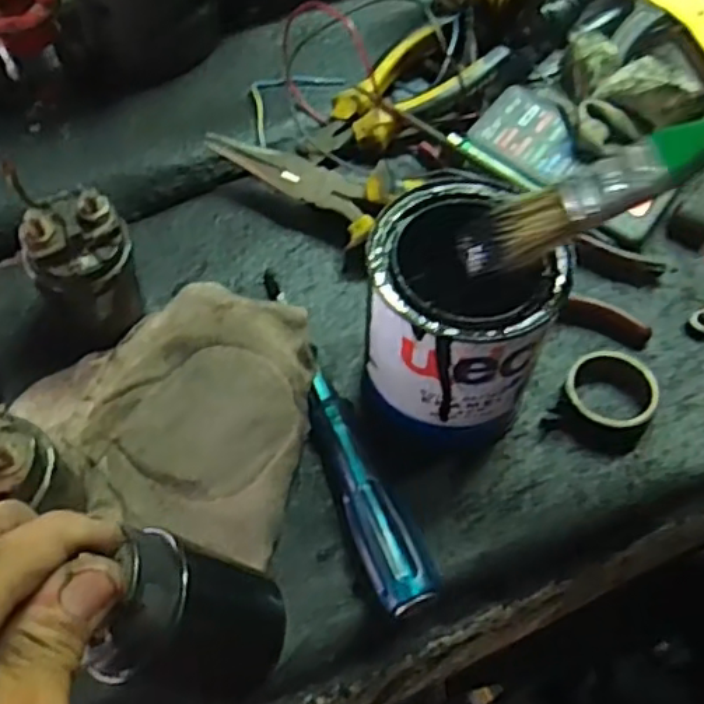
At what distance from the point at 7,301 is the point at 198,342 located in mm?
118

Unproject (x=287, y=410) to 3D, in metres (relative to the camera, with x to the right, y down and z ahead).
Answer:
(-0.031, 0.028, 0.369)

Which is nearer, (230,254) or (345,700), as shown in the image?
(345,700)

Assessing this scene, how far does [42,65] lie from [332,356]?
0.890 feet

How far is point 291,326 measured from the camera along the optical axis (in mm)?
392

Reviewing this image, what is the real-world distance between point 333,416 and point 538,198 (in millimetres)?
143

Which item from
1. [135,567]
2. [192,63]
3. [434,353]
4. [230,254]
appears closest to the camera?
[135,567]

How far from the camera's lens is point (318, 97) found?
50.0 centimetres

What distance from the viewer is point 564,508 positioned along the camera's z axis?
0.37m

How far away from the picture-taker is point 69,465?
37.3cm

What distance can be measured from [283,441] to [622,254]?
218mm

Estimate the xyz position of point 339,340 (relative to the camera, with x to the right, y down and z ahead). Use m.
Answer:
(-0.007, -0.006, 0.421)

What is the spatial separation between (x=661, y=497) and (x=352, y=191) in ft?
0.73

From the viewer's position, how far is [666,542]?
0.41m

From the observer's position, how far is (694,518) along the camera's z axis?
400mm

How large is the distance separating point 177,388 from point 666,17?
383 mm

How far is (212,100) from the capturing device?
0.49m

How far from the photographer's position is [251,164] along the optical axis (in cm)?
44.4

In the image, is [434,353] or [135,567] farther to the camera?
[434,353]

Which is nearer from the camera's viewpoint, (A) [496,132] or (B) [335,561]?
(B) [335,561]

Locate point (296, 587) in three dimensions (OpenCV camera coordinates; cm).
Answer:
(-2.5, 10.5, 35.1)

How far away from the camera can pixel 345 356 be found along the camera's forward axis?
41.6 centimetres

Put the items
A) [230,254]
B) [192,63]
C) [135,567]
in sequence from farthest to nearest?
[192,63]
[230,254]
[135,567]
